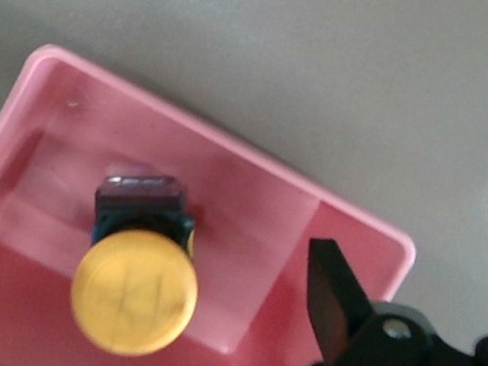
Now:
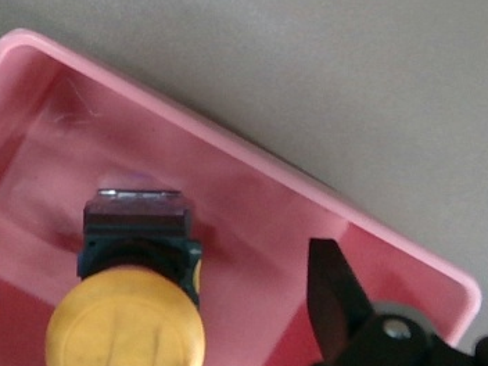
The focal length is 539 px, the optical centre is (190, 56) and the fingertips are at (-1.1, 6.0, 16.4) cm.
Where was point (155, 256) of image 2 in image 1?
[156, 225]
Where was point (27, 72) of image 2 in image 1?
[49, 80]
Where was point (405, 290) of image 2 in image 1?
[360, 253]
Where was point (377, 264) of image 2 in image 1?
[341, 233]
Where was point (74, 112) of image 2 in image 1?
[84, 111]
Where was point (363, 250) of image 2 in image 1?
[331, 223]
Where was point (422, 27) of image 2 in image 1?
[378, 35]
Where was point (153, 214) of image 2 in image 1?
[153, 196]
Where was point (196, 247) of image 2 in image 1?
[189, 220]
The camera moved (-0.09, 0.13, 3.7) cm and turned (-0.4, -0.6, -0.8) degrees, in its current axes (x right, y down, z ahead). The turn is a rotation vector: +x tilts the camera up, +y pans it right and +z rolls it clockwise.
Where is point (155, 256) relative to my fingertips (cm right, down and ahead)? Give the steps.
Match in image 1: (156, 225)
Lens distortion: small
Corrected for the turn = (156, 225) rotated by (0.4, 0.6, 0.8) degrees = (159, 220)
Shift in y = 220 - 256 = -36 px
Pixels from centre = 220 - 56 = 164 px
Depth = (focal length * move down - pixels from centre * move ahead) / shift = (539 * 0.13 - 164 * 3.7) / (-36) = (70.07 - 606.8) / (-36) = -536.73 / (-36) = 14.9 cm
Right of the camera = (x - centre x) * depth / focal length = (155 - 190) * 14.9 / 539 = -1.0 cm
Down from the camera = (y - centre y) * depth / focal length = (256 - 56) * 14.9 / 539 = 5.5 cm
From the fingertips = (right, down, depth) - fingertips = (-1.0, 5.5, 14.9) - (-1.1, 6.0, 16.4) = (0.1, -0.5, -1.5) cm
Between the fingers? yes
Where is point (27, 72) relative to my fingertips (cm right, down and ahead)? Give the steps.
Match in image 1: (49, 80)
Lens distortion: small
Corrected for the turn = (49, 80) rotated by (0.4, 0.6, 0.8) degrees = (55, 74)
Shift in x = 55 - 27 = 28 px
Pixels from centre = 55 - 190 = -135 px
Depth = (focal length * move right - pixels from centre * move ahead) / shift = (539 * (-0.09) - (-135) * 3.7) / 28 = (-48.51 - (-499.5)) / 28 = 450.99 / 28 = 16.1 cm
Right of the camera = (x - centre x) * depth / focal length = (27 - 190) * 16.1 / 539 = -4.9 cm
Down from the camera = (y - centre y) * depth / focal length = (72 - 56) * 16.1 / 539 = 0.5 cm
From the fingertips = (right, down, depth) - fingertips = (-4.9, 0.5, 16.1) - (-1.1, 6.0, 16.4) = (-3.8, -5.5, -0.3) cm
Between the fingers? no
